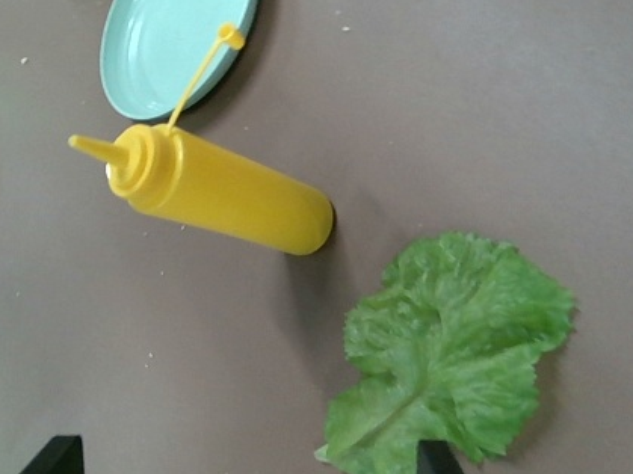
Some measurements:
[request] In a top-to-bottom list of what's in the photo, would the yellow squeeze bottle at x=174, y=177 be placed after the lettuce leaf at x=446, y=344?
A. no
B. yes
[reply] A. no
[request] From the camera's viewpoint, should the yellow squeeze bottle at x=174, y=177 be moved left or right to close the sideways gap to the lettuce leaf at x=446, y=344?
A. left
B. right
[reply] B. right
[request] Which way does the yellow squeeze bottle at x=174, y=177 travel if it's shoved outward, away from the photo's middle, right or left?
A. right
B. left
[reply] B. left
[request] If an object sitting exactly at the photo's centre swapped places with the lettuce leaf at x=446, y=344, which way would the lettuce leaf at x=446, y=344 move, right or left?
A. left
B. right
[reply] A. left
